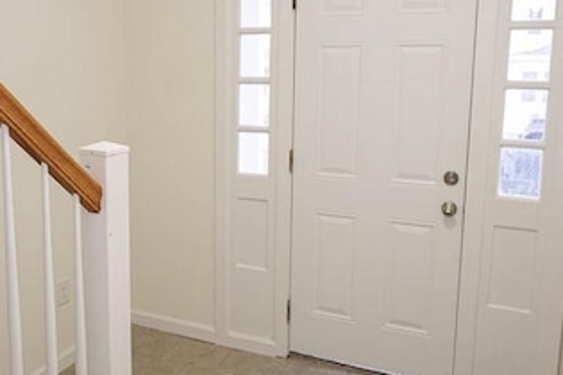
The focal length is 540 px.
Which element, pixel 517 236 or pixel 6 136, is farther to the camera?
pixel 517 236

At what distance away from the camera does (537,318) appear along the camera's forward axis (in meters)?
2.54

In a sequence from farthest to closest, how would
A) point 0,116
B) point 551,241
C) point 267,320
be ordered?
1. point 267,320
2. point 551,241
3. point 0,116

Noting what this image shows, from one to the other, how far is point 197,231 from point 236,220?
255 millimetres

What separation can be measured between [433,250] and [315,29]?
3.92 feet

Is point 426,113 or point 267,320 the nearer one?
point 426,113

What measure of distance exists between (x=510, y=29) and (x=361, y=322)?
1540 millimetres

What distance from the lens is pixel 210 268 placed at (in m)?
3.06

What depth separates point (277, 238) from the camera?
2.90 metres

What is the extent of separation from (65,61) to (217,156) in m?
0.91

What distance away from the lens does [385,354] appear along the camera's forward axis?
2835 mm

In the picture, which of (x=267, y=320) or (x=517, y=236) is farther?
(x=267, y=320)

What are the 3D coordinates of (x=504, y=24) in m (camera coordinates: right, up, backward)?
(0.93, 0.70, -2.34)

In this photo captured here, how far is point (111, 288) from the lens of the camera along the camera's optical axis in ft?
4.63

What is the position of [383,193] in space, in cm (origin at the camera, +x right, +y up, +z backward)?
(48, -2, -268)

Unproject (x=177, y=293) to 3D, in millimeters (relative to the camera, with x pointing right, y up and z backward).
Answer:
(-610, -611, -3162)

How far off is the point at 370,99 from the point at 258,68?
23.5 inches

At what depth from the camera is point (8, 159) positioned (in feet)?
3.56

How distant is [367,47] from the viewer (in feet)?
8.38

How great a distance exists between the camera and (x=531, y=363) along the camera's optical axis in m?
2.59

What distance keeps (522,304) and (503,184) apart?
54 cm

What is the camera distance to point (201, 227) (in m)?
3.04

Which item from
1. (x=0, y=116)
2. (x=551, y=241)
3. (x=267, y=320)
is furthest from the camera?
(x=267, y=320)
